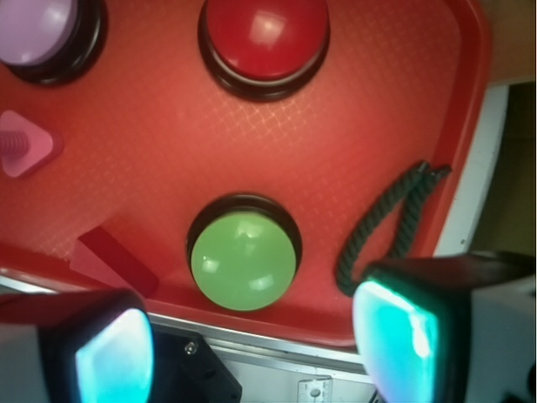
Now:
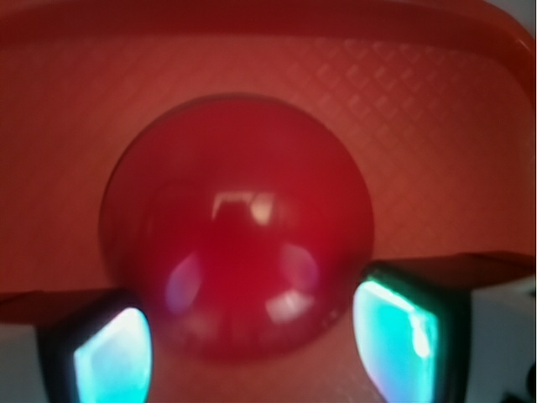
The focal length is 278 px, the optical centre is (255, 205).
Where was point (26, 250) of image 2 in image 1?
[149, 26]
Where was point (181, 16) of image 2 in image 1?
out of view
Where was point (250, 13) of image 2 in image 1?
out of view
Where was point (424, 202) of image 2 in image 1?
[368, 62]
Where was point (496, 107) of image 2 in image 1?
[427, 23]
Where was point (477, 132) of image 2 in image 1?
[410, 33]
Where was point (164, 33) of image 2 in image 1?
out of view
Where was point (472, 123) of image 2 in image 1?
[408, 27]
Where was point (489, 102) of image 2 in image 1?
[423, 19]
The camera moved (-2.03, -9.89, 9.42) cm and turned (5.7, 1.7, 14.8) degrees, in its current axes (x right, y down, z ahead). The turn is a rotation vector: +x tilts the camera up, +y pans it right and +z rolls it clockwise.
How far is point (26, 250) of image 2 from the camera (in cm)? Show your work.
In image 1: (149, 26)
Lens distortion: too large to triangulate
Depth: about 9.7 cm
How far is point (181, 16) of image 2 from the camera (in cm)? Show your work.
In image 1: out of view, so can't triangulate
Depth: about 9.1 cm
